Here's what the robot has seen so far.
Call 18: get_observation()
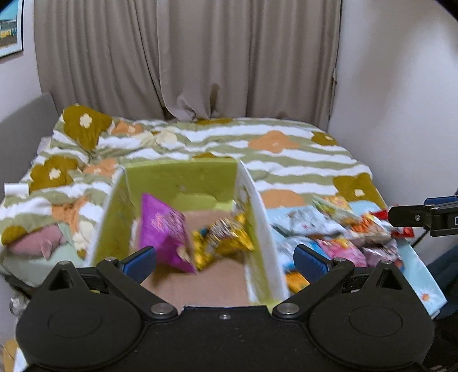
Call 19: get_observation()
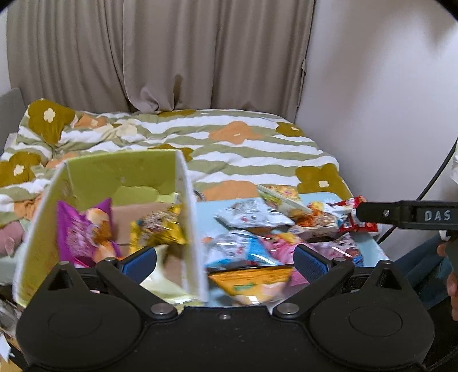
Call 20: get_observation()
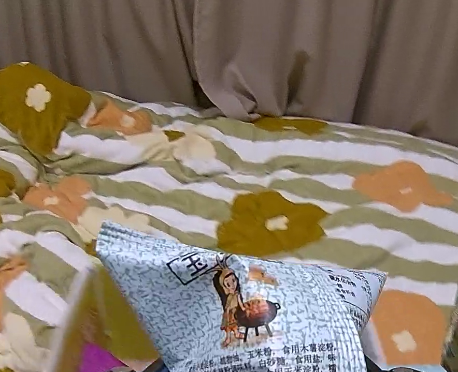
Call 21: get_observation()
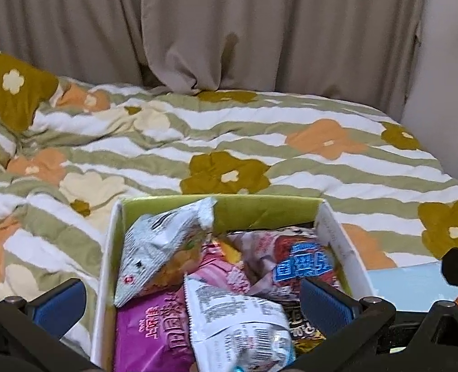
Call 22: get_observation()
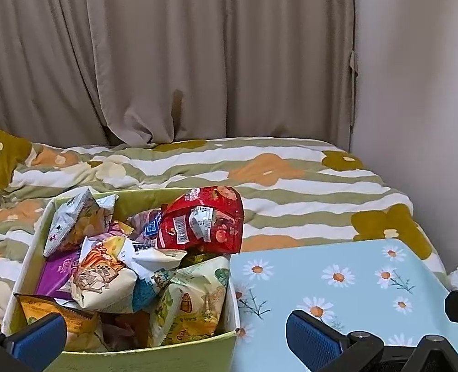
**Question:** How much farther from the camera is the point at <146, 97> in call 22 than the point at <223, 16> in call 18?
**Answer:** 51.8 centimetres

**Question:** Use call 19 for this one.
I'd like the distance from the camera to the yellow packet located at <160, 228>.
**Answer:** 33.4 centimetres

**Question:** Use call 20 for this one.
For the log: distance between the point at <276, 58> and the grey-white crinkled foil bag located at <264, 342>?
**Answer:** 126.1 centimetres

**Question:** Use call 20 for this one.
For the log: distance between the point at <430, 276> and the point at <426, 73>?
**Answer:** 83.8 centimetres

